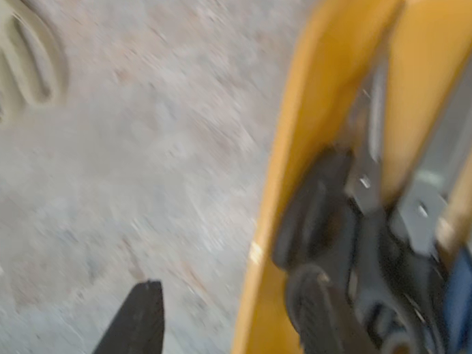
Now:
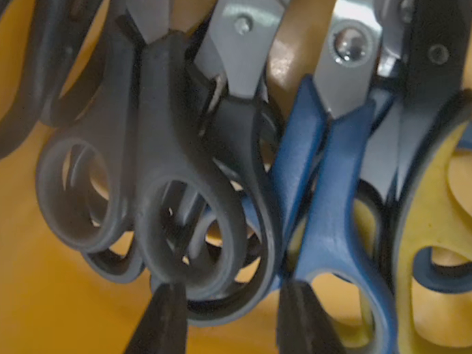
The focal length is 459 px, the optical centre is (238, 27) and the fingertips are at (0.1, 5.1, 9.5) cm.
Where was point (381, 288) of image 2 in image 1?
out of view
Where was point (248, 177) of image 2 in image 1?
[426, 310]
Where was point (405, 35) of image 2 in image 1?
out of view
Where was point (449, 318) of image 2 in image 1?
out of view
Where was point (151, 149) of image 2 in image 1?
[364, 278]
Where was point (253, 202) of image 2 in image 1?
[429, 329]
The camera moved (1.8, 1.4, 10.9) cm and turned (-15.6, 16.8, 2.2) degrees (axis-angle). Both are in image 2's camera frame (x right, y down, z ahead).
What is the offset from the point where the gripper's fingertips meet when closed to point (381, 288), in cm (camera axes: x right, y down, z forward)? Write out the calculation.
In image 1: out of view, so can't triangulate
Depth ≈ 12.2 cm
Right of the camera ≈ 3.8 cm
Down from the camera ≈ 6.5 cm
Offset = (right, down, depth) - fingertips = (3.8, 6.5, 12.2) - (0.1, 5.1, 9.5) = (3.7, 1.4, 2.7) cm
Would closing now pinch that exact spot? no
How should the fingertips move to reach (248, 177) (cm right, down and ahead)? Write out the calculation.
In image 1: (426, 310)
Lens distortion: small, but non-square pixels can throw off triangulation
Depth ≈ 11.7 cm
Right of the camera ≈ 0.3 cm
Down from the camera ≈ 3.6 cm
Offset = (right, down, depth) - fingertips = (0.3, 3.6, 11.7) - (0.1, 5.1, 9.5) = (0.2, -1.5, 2.2) cm
Would closing now pinch that exact spot? no
